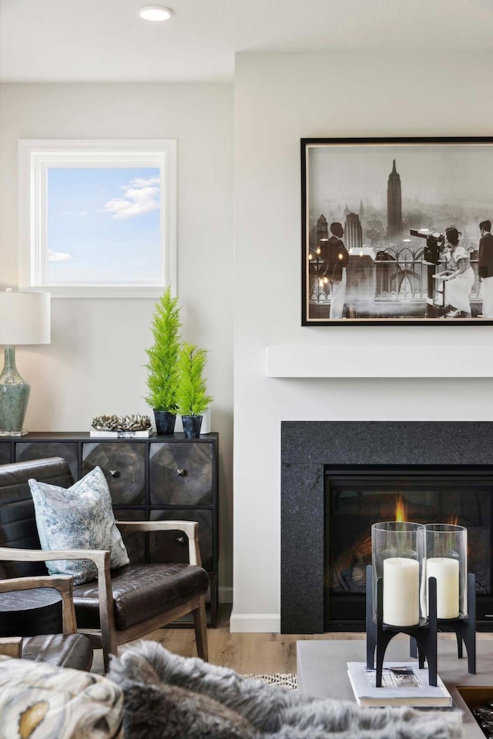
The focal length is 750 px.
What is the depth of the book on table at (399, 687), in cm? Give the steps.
Opposite edges: (350, 685), (444, 685)
True size ≈ 23.9 cm
Apparent size = 444 - 350 = 94 px
Depth = focal length * true size / apparent size = 750 * 23.9 / 94 = 190.7 cm
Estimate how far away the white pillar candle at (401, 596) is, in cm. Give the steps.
Opposite edges: (401, 557), (401, 626)
True size ≈ 18.1 cm
Apparent size = 626 - 557 = 69 px
Depth = focal length * true size / apparent size = 750 * 18.1 / 69 = 196.7 cm
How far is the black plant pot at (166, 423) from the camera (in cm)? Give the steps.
Opposite edges: (164, 411), (164, 435)
True size ≈ 12.5 cm
Apparent size = 435 - 411 = 24 px
Depth = focal length * true size / apparent size = 750 * 12.5 / 24 = 390.6 cm
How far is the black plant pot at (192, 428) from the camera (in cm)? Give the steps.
Opposite edges: (192, 415), (192, 438)
True size ≈ 11.6 cm
Apparent size = 438 - 415 = 23 px
Depth = focal length * true size / apparent size = 750 * 11.6 / 23 = 378.3 cm
